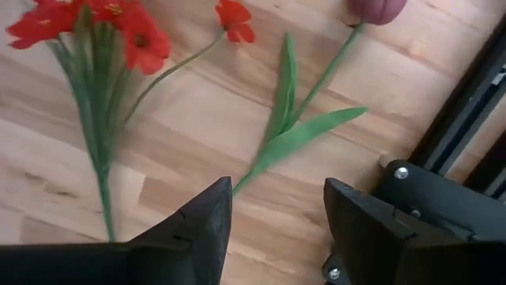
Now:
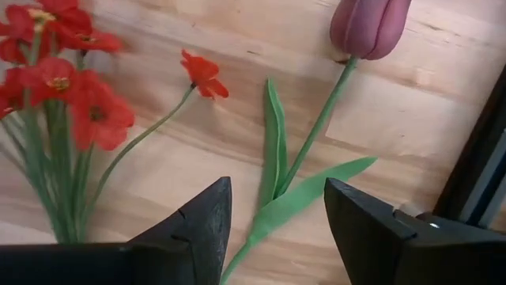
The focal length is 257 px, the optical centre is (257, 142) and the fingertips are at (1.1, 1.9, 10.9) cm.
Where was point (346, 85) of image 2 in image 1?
[352, 46]
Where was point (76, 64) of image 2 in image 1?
out of view
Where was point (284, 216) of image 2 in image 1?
[286, 150]
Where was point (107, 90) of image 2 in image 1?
[152, 22]
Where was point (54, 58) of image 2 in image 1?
out of view
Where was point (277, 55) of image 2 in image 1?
[298, 12]
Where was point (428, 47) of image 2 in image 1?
[424, 22]
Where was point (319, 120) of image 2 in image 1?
[325, 74]
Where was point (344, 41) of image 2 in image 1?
[358, 4]
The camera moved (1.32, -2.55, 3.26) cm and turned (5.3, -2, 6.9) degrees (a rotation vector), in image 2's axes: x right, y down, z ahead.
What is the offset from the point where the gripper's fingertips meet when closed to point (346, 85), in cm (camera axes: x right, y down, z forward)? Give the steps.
In image 1: (352, 46)
Lens distortion: small
Corrected for the turn = (352, 46) rotated by (-5.3, 2, -6.9) degrees = (348, 60)
Shift in y = 60 - 85 = -25 px
Pixels from centre = 60 - 142 = -82 px
Depth = (focal length * move down - pixels from centre * move ahead) / shift = (257 * (-2.55) - (-82) * 3.26) / (-25) = (-655.35 - (-267.32)) / (-25) = -388.03 / (-25) = 15.5 cm
Right of the camera = (x - centre x) * depth / focal length = (346 - 257) * 15.5 / 257 = 5.4 cm
Down from the camera = (y - centre y) * depth / focal length = (85 - 142) * 15.5 / 257 = -3.4 cm
Offset = (right, down, depth) - fingertips = (5.4, -3.4, 15.5) - (1.1, 1.9, 10.9) = (4.3, -5.3, 4.6) cm
Between the fingers? no
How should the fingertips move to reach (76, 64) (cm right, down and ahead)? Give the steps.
In image 1: out of view, so can't triangulate
Estimated depth: about 15.4 cm
Right of the camera: about -11.1 cm
Down from the camera: about -4.7 cm
Offset = (right, down, depth) - fingertips = (-11.1, -4.7, 15.4) - (1.1, 1.9, 10.9) = (-12.2, -6.6, 4.5) cm
Between the fingers? no
